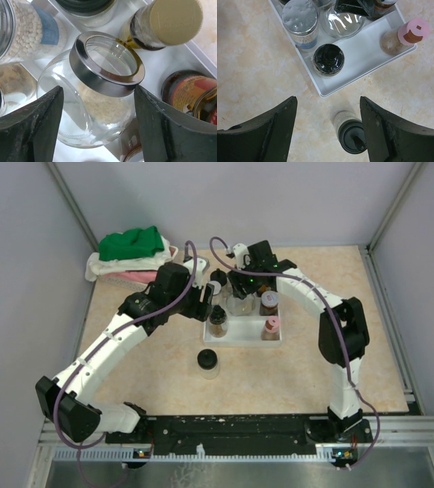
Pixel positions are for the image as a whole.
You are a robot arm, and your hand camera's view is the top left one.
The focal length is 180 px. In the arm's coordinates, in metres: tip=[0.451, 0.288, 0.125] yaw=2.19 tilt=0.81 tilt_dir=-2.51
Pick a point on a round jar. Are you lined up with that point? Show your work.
Round jar: pixel (98, 107)
Where the gripper would land if lowered vertically: (99, 89)
Gap right in the image ≈ -0.001 m
Gap up in the image ≈ -0.013 m
Image right, in the arm's axes = (cos(yaw), sin(yaw)) = (cos(2.19), sin(2.19)) = (-0.580, 0.814)
Image up, in the arm's axes = (-sin(yaw), cos(yaw)) = (-0.814, -0.580)
Move = gap right × image right + gap up × image up = -0.001 × (-0.580, 0.814) + (-0.013) × (-0.814, -0.580) = (0.011, 0.007) m
New position = tip + move = (0.451, 0.288) + (0.011, 0.007) = (0.462, 0.295) m
Length of the move = √(0.011² + 0.007²) = 0.013 m
Lined up (within 0.02 m)? 0.013 < 0.02, so yes
